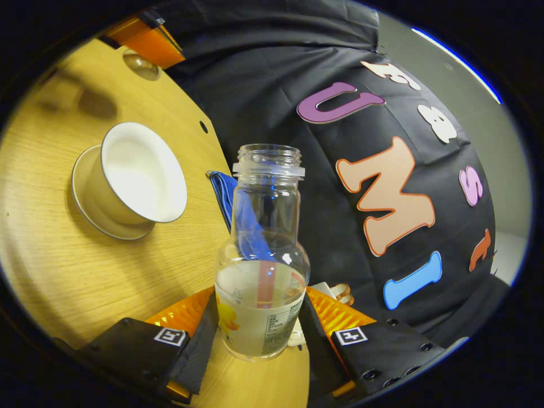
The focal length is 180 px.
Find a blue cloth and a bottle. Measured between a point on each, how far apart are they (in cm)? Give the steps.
Blue cloth: pixel (252, 245), depth ≈ 9.5 cm
Bottle: pixel (262, 265), depth ≈ 9.2 cm
Gap in the image plane ≈ 1.3 cm
Depth gap = 9.5 − 9.2 = 0.3 cm
Total distance = √(gap in the image plane² + depth gap²) = √(1.3² + 0.3²) = 1.3 cm
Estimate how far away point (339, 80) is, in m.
0.570
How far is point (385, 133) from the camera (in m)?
0.515
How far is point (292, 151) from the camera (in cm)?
9.1
